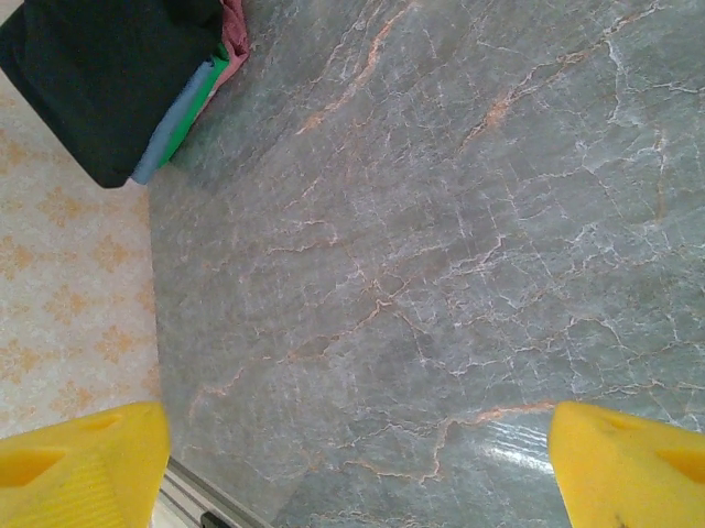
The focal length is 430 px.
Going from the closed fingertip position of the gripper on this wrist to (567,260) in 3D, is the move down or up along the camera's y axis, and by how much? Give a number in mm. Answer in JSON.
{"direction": "up", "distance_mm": 35}

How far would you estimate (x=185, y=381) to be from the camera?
1.858ft

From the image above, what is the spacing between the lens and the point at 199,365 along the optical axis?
1.752 feet

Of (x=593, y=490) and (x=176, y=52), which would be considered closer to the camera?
(x=593, y=490)

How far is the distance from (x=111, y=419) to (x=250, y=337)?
0.373 m

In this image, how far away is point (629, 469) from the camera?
67mm

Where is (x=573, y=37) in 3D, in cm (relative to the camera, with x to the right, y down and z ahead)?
(10.9, -11.3, 21.5)

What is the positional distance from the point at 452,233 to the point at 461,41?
0.117 m

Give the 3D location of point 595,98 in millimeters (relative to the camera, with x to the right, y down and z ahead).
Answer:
(117, -80, 210)

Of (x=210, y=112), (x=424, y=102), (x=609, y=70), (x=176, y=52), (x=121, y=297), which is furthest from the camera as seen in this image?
(x=121, y=297)

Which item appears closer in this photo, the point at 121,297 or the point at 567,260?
the point at 567,260

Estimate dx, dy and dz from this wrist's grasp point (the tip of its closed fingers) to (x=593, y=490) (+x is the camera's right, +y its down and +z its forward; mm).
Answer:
(43, 7, -16)

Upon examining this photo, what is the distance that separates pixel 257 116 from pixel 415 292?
24.3 centimetres

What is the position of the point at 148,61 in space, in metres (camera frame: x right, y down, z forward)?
(-0.188, -0.179, 0.383)

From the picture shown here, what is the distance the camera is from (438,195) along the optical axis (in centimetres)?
27.7

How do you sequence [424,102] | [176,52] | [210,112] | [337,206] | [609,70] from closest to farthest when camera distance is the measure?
1. [609,70]
2. [424,102]
3. [337,206]
4. [176,52]
5. [210,112]

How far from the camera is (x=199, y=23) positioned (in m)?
0.361

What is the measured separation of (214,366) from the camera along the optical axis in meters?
0.508

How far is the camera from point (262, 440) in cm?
44.2

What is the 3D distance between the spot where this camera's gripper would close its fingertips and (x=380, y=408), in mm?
242

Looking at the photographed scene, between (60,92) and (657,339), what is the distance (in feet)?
1.905

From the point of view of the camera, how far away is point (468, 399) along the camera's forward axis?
0.269 m

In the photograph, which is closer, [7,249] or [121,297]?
[7,249]

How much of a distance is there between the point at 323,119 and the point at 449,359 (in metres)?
0.211

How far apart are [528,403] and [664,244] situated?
0.359 feet

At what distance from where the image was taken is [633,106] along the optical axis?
199 mm

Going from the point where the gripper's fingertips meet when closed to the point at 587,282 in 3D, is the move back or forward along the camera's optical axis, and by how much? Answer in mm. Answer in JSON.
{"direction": "forward", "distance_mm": 124}
